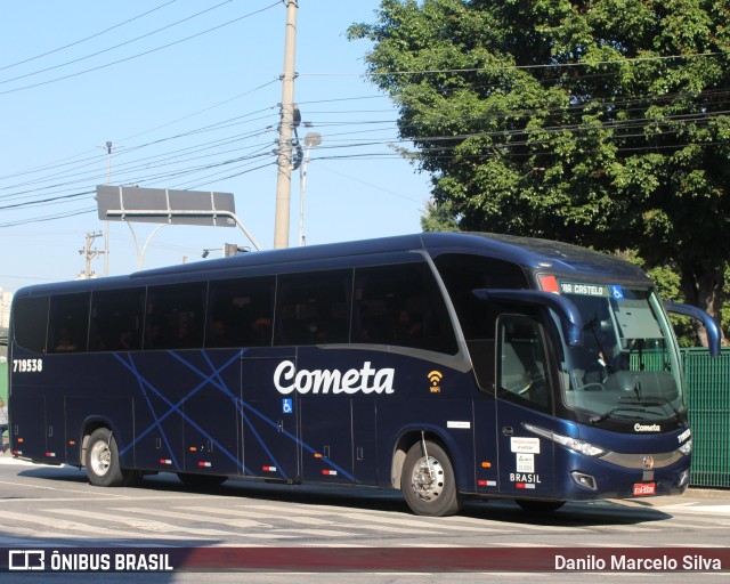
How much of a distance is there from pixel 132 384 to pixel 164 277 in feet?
6.37

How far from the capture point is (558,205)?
2520cm

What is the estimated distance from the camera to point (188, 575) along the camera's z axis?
10.2m

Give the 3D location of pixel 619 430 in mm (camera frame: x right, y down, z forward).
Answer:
(2999, 1630, 13969)

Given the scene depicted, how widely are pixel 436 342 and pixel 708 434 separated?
22.5 ft

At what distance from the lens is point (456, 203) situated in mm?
27703

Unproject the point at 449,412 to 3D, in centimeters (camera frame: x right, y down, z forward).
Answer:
(109, 154, 1517)

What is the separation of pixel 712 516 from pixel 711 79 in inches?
400

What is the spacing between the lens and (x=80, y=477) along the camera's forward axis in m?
24.0

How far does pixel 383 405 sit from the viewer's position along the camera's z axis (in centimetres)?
1605

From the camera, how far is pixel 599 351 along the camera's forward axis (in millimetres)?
14102

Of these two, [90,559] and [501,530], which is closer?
[90,559]

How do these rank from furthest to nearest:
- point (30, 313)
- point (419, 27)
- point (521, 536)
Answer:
point (419, 27) → point (30, 313) → point (521, 536)

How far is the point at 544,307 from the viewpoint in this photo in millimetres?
14023

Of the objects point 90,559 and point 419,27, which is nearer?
point 90,559

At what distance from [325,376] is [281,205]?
909cm

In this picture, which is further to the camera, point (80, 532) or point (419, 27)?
point (419, 27)

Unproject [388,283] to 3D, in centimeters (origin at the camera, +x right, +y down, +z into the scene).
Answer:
(32, -12, 1602)

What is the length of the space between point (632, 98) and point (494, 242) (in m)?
10.6

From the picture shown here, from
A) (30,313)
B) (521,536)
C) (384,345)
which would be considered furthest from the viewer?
(30,313)

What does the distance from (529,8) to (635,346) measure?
1275 cm

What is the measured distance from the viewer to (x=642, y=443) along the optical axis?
14.1m

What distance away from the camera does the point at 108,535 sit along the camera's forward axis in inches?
519
